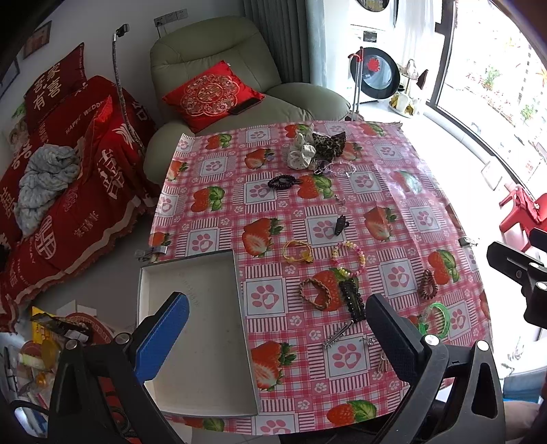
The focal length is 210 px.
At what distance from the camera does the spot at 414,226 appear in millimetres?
Around 397 millimeters.

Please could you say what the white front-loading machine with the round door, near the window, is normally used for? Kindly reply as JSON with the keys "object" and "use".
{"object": "washing machine", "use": "washing clothes"}

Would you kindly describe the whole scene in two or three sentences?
A table covered with a pink checked cloth patterned with strawberries and paw prints holds an empty white tray and a scattering of small accessories, such as bracelets and bands. Behind it is a green armchair with a red cushion, with red patterned fabric to the left and a washing machine and a large window to the right. Dark gripper parts reach into the view from the bottom and the right edge.

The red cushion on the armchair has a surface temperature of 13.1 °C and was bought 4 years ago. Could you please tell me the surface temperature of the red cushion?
The red cushion's surface temperature is 13.1 °C.

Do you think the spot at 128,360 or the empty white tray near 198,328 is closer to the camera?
The spot at 128,360.

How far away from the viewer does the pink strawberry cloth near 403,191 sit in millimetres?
Around 448 millimeters.

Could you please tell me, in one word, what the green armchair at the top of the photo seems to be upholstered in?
Leather

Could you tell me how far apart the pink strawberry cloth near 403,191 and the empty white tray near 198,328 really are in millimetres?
Around 543 millimeters.

